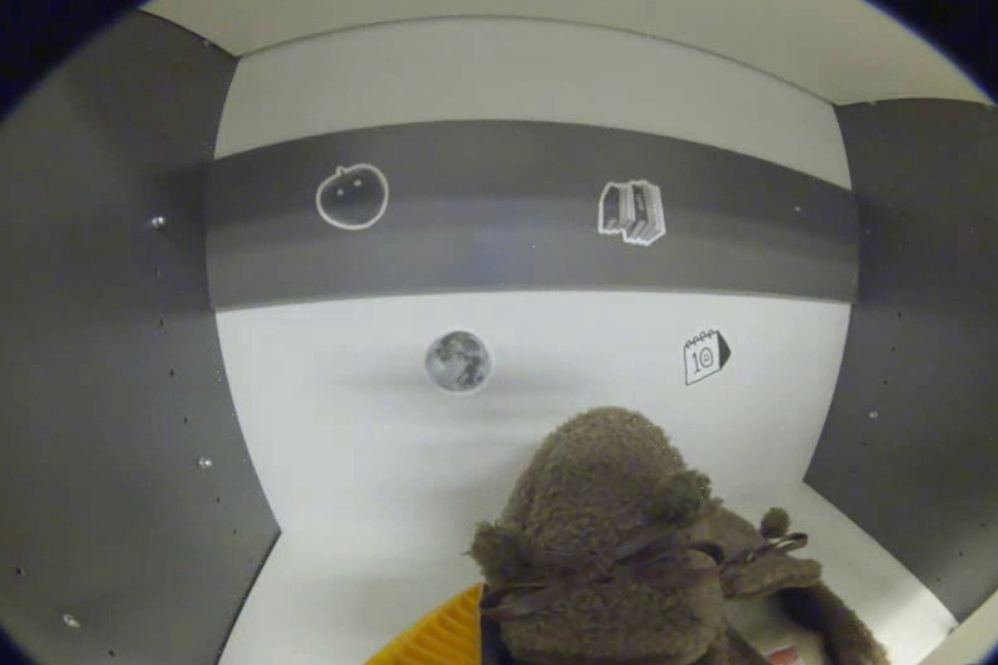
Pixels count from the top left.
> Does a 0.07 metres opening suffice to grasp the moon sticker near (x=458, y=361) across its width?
Yes
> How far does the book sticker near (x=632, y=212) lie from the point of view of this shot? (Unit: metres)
0.215 metres
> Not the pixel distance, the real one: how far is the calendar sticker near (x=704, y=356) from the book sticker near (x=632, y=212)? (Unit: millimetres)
122 millimetres
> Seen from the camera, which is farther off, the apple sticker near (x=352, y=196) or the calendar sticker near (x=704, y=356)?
The calendar sticker
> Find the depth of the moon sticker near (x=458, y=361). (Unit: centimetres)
23.6 centimetres
